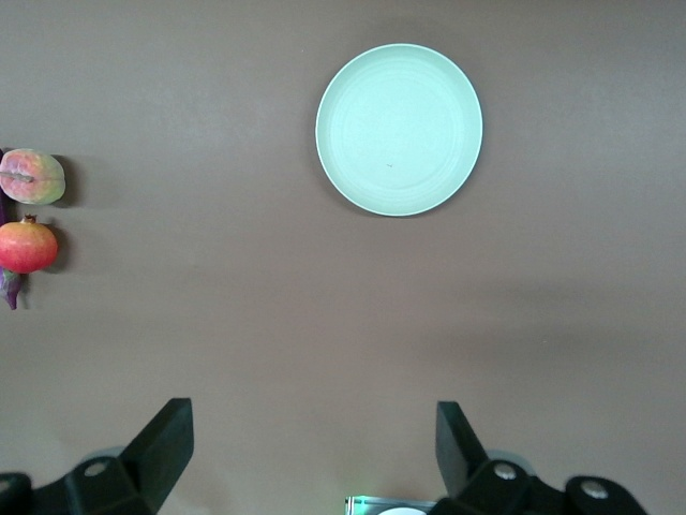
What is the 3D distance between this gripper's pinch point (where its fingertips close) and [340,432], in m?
0.567

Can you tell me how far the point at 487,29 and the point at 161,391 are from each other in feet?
2.425

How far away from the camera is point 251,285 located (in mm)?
643

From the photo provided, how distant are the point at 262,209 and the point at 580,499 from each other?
0.570 metres

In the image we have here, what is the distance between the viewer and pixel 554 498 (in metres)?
0.101

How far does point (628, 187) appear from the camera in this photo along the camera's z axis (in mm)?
583

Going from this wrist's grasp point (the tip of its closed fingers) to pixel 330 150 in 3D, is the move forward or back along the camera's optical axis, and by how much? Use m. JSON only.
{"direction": "forward", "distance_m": 0.419}

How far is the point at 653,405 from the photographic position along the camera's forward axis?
64.4cm

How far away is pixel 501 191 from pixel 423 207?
11.4 cm

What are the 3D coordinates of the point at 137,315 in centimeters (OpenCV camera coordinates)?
(-33.4, 9.1, 66.3)

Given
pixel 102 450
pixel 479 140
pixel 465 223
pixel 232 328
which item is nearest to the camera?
pixel 479 140

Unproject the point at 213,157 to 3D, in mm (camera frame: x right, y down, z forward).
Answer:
(-194, -150, 608)

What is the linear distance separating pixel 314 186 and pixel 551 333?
42.3 centimetres

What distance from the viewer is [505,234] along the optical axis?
1.989ft

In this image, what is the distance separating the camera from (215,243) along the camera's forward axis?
2.077ft

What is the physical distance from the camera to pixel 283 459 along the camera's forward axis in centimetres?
69.9

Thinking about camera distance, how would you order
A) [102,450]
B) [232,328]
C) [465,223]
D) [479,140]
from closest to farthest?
1. [479,140]
2. [465,223]
3. [232,328]
4. [102,450]

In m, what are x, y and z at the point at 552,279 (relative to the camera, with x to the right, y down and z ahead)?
(0.308, 0.030, 0.615)

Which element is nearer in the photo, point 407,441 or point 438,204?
point 438,204

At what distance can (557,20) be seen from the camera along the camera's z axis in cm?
54.8

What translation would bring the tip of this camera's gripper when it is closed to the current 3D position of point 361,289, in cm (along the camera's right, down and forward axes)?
(3.5, -1.4, 47.0)

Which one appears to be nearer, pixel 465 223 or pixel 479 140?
pixel 479 140

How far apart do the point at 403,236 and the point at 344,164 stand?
0.445 ft

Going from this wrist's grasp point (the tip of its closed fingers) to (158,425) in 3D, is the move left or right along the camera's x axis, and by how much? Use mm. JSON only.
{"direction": "left", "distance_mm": 47}

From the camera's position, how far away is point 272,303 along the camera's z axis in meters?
0.647

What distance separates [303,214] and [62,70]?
1.329 ft

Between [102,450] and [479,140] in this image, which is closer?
[479,140]
